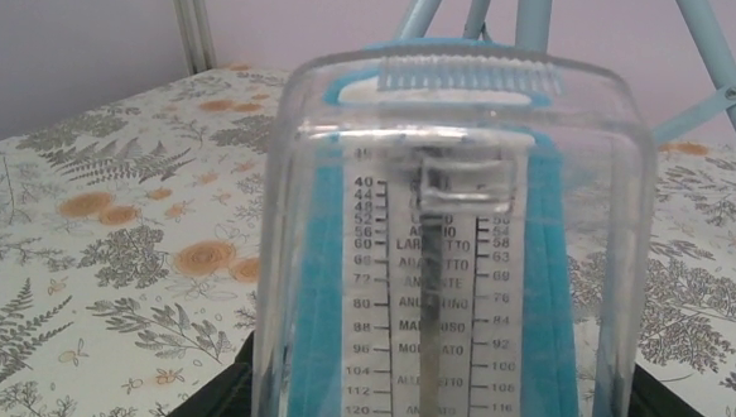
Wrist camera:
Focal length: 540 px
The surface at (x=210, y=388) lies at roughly 8.6 centimeters from the camera.
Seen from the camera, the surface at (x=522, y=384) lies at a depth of 7.4 centimeters.
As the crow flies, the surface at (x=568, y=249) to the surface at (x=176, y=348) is 29.2 centimeters.
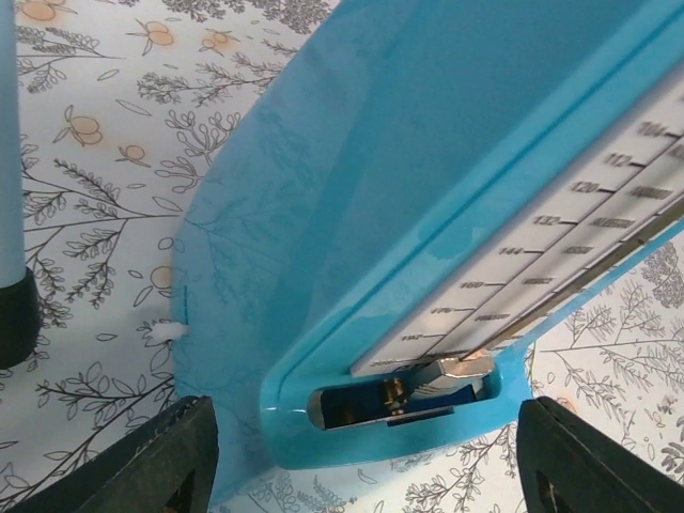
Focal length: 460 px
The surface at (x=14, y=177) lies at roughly 11.1 centimeters from the camera.
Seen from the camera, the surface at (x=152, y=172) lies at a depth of 18.5 centimeters.
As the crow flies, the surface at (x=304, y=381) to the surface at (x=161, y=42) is 19.1 centimeters.
